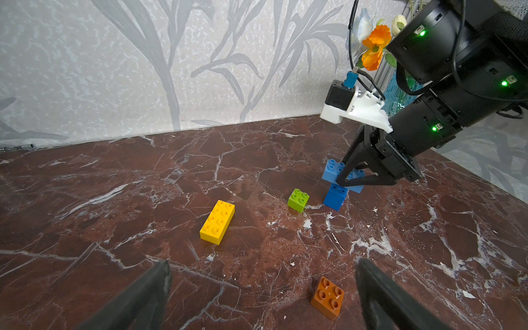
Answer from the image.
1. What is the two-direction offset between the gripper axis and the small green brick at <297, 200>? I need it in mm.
Right 66 mm / down 130 mm.
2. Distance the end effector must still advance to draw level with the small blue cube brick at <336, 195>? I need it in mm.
~227 mm.
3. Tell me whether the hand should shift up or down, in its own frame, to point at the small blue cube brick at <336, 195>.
Down.
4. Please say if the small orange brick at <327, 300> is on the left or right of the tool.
Right.
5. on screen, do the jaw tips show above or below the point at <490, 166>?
Below.
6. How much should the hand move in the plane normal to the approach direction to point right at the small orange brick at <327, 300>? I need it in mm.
Right 81 mm / down 163 mm.
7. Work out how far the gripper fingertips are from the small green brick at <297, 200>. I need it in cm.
~26.7 cm.
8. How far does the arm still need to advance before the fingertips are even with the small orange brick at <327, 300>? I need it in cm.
~7.4 cm.
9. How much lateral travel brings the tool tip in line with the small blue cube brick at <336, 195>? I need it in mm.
Right 140 mm.
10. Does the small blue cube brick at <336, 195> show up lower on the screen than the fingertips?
No.
